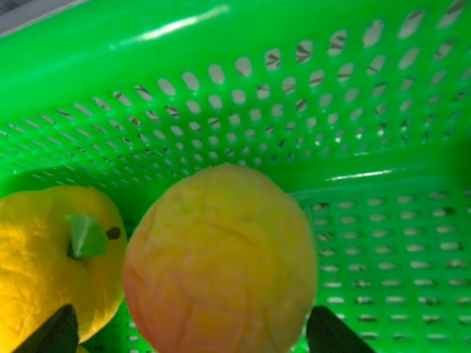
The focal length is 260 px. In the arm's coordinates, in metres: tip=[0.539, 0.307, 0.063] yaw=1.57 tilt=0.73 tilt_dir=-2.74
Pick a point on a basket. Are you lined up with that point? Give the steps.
Basket: at (374, 68)
Going straight down, the gripper lands at: (198, 320)
Gap right in the picture: about 0.058 m
Gap up in the picture: about 0.072 m
Picture right, in the arm's axes = (cos(yaw), sin(yaw)) = (cos(1.57), sin(1.57)) = (0.001, 1.000)
Picture up, in the arm's axes = (-sin(yaw), cos(yaw)) = (-1.000, 0.001)
Move = gap right * picture right + gap up * picture up = 0.058 * (0.001, 1.000) + 0.072 * (-1.000, 0.001) = (-0.072, 0.058) m
Target = tip + move = (0.539, 0.307) + (-0.072, 0.058) = (0.467, 0.365) m
Distance to move = sqrt((-0.072)^2 + 0.058^2) = 0.092 m
Lined up (within 0.02 m)? 0.092 >= 0.02, so no
